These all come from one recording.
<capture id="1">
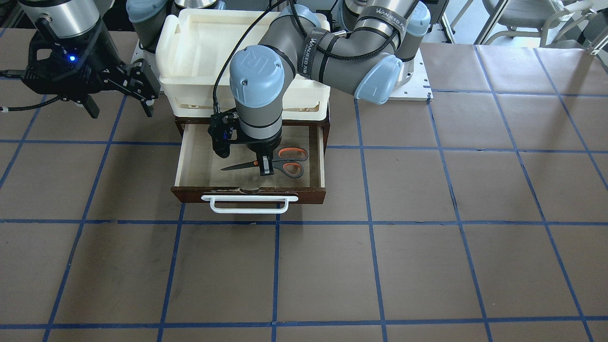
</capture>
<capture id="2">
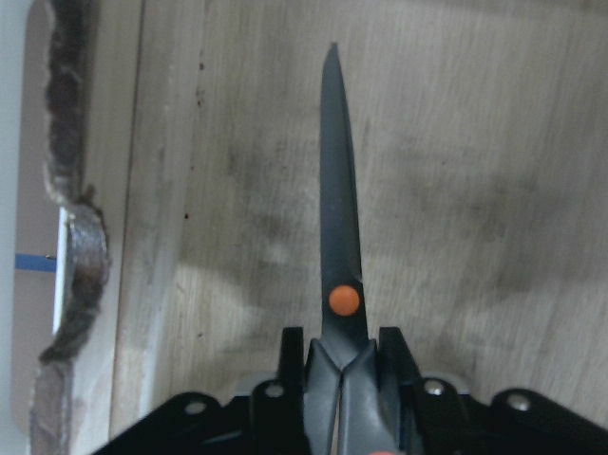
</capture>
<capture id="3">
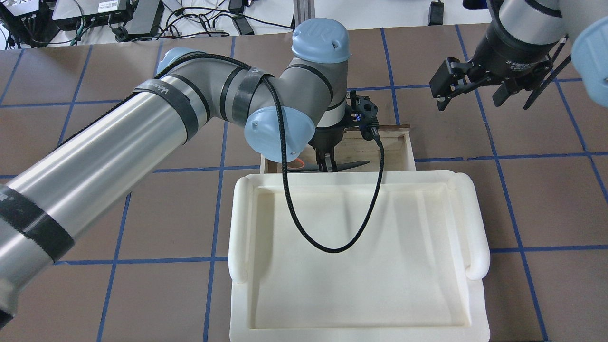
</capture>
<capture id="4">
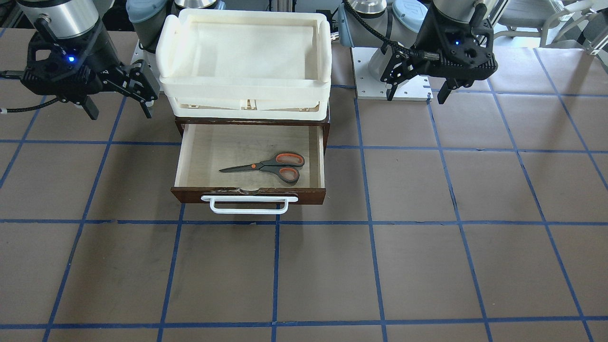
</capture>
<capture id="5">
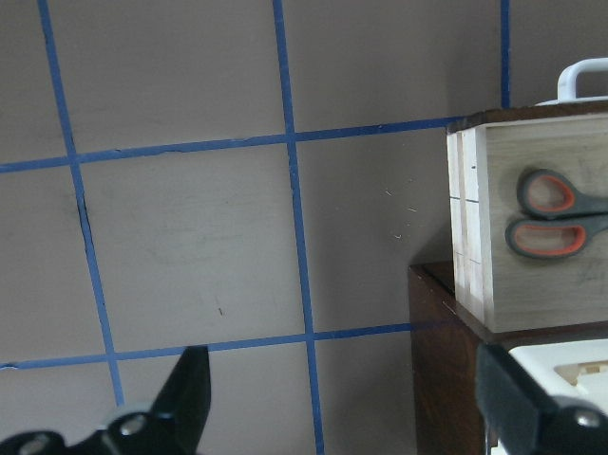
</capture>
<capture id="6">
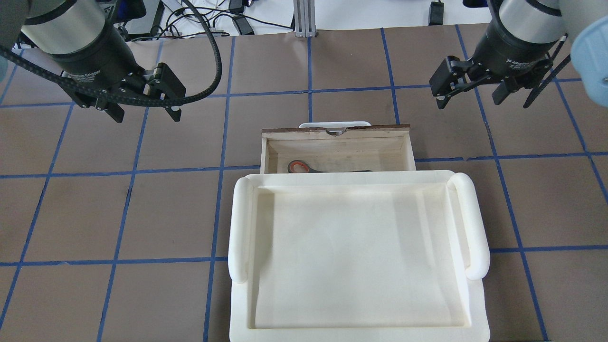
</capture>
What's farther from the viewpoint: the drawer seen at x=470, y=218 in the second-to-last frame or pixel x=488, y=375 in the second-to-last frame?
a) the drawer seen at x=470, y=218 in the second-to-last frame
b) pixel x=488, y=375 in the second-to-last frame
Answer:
a
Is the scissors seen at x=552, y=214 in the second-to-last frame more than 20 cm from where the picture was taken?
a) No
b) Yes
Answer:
b
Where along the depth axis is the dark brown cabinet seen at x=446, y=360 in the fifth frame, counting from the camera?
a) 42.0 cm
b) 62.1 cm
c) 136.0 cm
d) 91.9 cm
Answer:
a
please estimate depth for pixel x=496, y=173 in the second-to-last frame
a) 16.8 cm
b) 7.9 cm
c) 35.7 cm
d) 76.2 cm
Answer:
c
